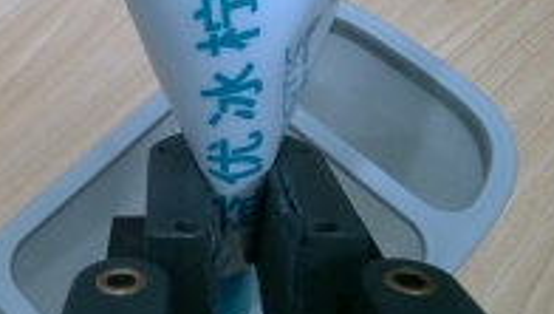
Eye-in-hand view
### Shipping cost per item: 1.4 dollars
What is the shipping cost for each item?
The shipping cost is 1.4 dollars per item.

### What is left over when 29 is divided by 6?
A remainder of 5

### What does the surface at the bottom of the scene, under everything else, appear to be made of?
It looks like wood or a wood-effect laminate.

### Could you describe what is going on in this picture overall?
A dark two-jawed gripper is pinching the narrow end of a white item printed with blue-green Chinese characters. Beneath it is a grey tray or container with rounded, divided sections, resting on a light surface with a wood-grain look.

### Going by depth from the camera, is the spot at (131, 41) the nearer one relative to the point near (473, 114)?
Nope

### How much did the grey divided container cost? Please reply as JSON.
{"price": null, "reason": "The photo does not show what the container cost."}

